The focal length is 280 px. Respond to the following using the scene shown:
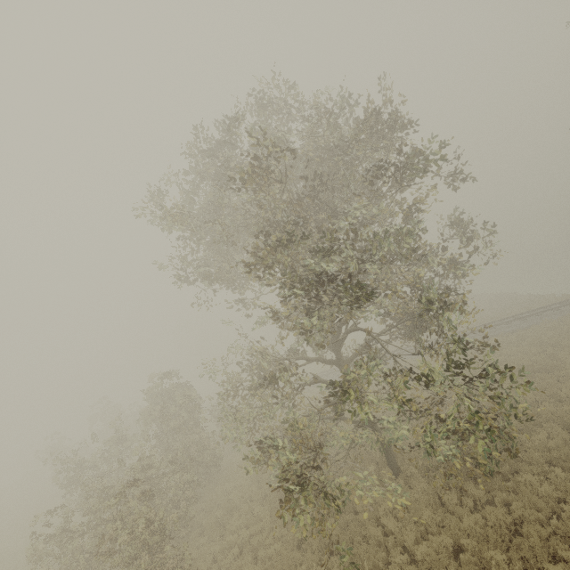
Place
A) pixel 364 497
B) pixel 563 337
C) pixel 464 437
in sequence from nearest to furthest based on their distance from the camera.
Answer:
pixel 364 497
pixel 464 437
pixel 563 337

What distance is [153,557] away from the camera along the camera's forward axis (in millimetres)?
9703

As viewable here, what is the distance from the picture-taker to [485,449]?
209 inches

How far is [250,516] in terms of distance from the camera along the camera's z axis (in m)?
12.8

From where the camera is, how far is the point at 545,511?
823 cm

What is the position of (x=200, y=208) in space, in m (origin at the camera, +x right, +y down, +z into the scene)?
(-3.88, -3.51, 13.12)

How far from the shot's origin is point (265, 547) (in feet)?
36.6

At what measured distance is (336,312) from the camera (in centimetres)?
923

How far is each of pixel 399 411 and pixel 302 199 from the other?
7.27m

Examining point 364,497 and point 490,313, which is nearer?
point 364,497

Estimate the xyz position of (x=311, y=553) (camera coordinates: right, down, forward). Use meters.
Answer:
(0.91, 9.30, 9.87)

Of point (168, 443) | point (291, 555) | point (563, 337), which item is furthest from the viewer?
point (563, 337)

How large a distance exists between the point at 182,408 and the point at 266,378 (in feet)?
38.6

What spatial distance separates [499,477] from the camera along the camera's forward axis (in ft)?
32.3

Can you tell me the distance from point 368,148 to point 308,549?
44.6ft

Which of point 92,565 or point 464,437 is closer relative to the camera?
point 464,437

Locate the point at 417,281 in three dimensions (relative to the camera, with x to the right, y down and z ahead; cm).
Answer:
(491, -12, 1059)

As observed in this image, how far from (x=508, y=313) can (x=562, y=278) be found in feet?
70.3

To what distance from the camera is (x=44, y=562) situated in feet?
36.2

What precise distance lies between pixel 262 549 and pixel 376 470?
5.59 m

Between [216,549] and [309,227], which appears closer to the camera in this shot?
[309,227]

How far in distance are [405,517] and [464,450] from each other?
145 inches
